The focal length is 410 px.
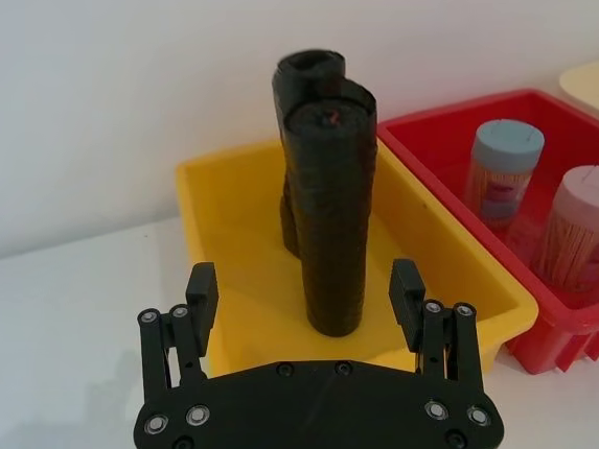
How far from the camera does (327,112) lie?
0.21 metres

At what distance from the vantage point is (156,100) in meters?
0.34

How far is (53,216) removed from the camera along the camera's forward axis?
0.38 meters

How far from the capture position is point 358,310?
291mm

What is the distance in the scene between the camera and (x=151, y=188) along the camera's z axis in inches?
15.78

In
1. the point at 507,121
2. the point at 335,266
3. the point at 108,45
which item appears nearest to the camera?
the point at 335,266

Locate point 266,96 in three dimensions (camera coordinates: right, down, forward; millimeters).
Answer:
(-31, -116, 374)

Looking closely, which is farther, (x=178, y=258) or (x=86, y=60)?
(x=178, y=258)

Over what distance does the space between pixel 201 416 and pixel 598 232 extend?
282mm

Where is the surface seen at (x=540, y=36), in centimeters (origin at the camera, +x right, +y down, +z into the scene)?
(24.7, -19.3, 42.3)

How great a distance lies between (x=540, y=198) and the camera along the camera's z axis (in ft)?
1.32

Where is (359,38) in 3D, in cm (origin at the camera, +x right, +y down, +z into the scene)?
(5.3, -16.5, 36.6)

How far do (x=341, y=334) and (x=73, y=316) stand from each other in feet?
0.72

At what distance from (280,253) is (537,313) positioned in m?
0.21

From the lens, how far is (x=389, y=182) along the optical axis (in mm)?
351

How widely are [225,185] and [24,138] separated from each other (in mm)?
165

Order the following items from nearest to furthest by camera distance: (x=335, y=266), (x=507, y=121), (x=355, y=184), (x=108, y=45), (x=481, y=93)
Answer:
1. (x=355, y=184)
2. (x=335, y=266)
3. (x=108, y=45)
4. (x=507, y=121)
5. (x=481, y=93)

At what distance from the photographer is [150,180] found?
39.5 cm

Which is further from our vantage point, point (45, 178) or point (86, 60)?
point (45, 178)

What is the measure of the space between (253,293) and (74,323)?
14.7 cm

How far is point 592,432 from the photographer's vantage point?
0.24 meters

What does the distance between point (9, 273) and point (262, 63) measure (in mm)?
301

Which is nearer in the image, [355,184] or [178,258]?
[355,184]
